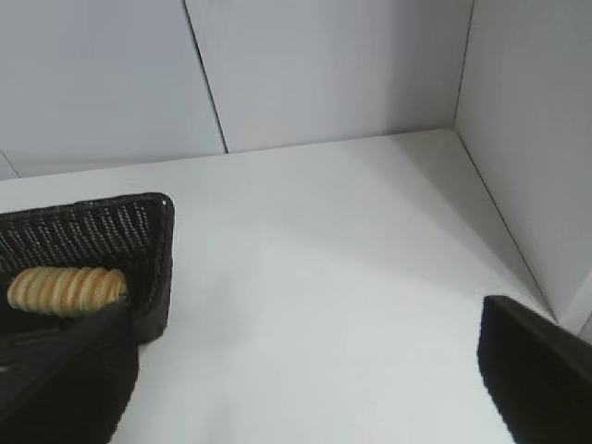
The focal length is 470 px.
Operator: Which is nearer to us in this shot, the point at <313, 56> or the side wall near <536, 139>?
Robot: side wall near <536, 139>
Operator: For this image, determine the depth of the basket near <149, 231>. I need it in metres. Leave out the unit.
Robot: 0.586
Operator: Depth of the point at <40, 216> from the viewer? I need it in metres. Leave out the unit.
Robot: 0.559
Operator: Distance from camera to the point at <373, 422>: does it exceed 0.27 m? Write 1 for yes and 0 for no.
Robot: 1
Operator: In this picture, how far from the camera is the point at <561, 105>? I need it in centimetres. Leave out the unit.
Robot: 46.9
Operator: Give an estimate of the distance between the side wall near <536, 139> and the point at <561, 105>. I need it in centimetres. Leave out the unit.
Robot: 6.1
